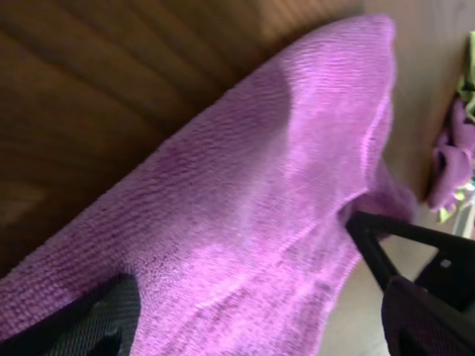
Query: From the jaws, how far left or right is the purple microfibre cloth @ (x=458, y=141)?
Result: 26.1 cm right
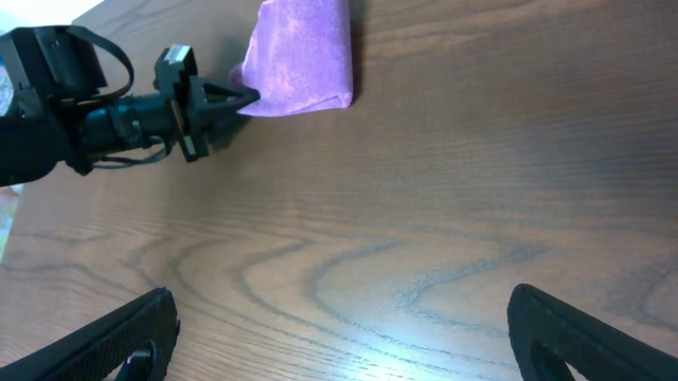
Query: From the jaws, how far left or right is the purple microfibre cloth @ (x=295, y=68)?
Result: 4.5 cm left
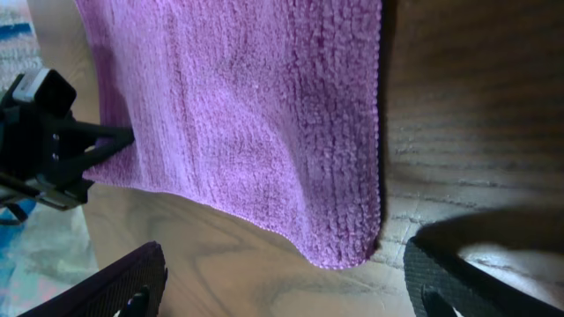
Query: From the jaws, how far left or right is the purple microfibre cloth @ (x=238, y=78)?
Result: 1.9 cm left
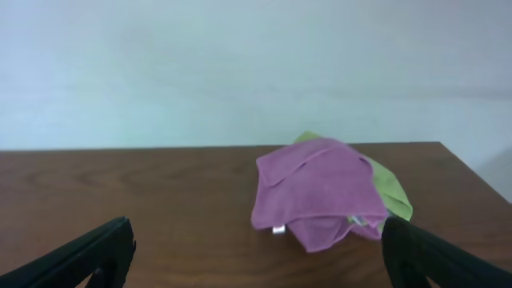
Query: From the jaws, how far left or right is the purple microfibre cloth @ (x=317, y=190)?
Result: 10.5 cm right
